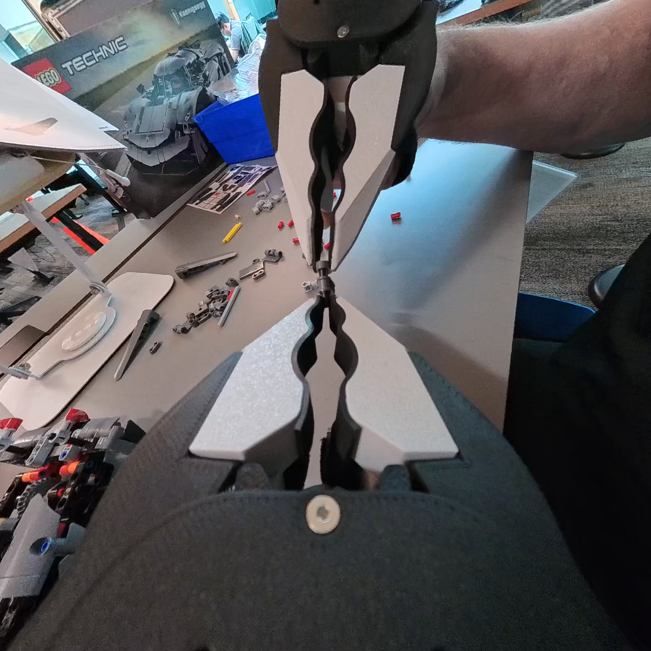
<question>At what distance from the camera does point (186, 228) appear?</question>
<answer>487 millimetres.</answer>
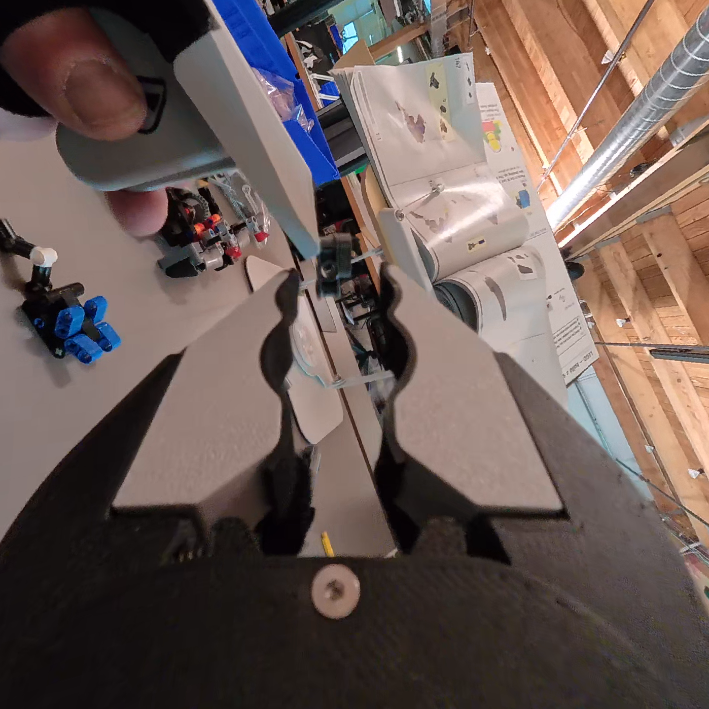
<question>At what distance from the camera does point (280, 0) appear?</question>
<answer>4190 millimetres.</answer>
